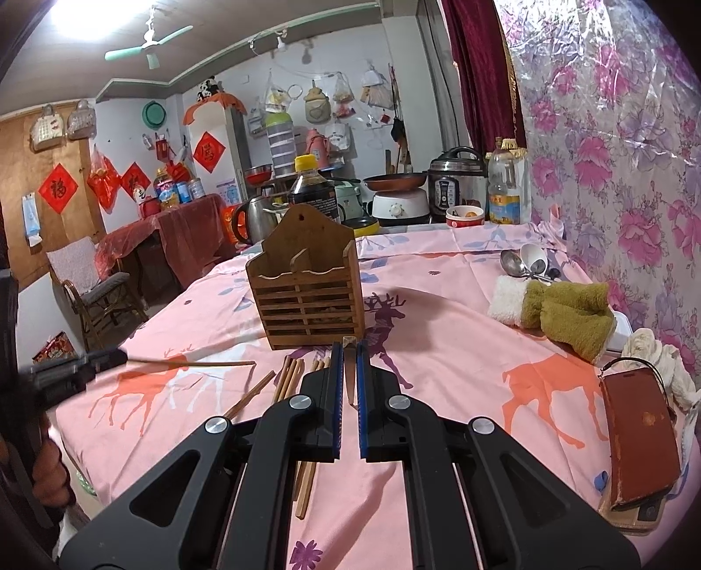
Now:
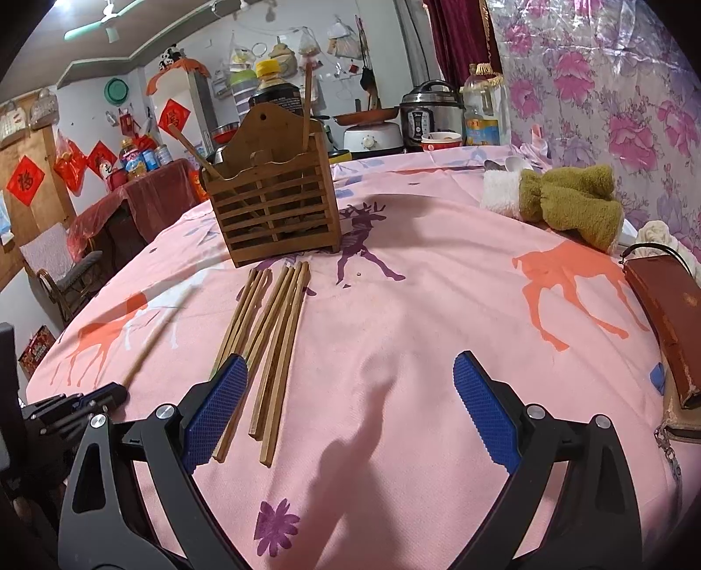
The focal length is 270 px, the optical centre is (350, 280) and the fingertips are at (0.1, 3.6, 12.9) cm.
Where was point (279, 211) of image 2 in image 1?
[313, 312]
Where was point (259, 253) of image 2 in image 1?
[293, 341]
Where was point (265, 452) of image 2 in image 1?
[299, 509]
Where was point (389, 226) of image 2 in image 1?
[406, 327]
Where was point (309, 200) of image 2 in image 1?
[339, 307]
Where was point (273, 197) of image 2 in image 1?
[308, 300]
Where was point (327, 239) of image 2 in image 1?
[353, 338]
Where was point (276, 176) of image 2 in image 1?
[313, 283]
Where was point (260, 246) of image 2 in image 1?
[294, 336]
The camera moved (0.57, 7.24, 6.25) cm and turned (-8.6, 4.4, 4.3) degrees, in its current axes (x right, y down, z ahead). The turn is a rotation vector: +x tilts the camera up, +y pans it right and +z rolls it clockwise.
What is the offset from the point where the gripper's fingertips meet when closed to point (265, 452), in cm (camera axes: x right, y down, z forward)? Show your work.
Same point in image 1: (299, 509)
Lens distortion: too large to triangulate
Depth ≈ 12.9 cm
Right of the camera ≈ -5.0 cm
Down from the camera ≈ 10.0 cm
From the fingertips = (right, down, depth) - fingertips = (-5.0, 10.0, 12.9) - (0.1, 3.6, 12.9) = (-5.1, 6.4, 0.0) cm
Between the fingers? no
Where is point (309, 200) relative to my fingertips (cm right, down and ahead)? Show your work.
Same point in image 1: (339, 307)
Lens distortion: small
Without the rotation = (339, 307) rotated by (8.6, -4.4, -4.3) degrees = (319, 268)
Disparity in y = 268 - 200 = 68 px
Pixels from centre = 268 - 280 = -12 px
Depth = (focal length · move down - pixels from centre · move ahead) / disparity = (270 · 7.24 - (-12) · 6.25) / 68 = (1954.8 - (-75)) / 68 = 2029.8 / 68 = 29.8 cm
Right of the camera ≈ -4.8 cm
Down from the camera ≈ -9.2 cm
From the fingertips = (right, down, depth) - fingertips = (-4.8, -9.2, 29.8) - (0.1, 3.6, 12.9) = (-4.9, -12.8, 16.9) cm
Between the fingers? no
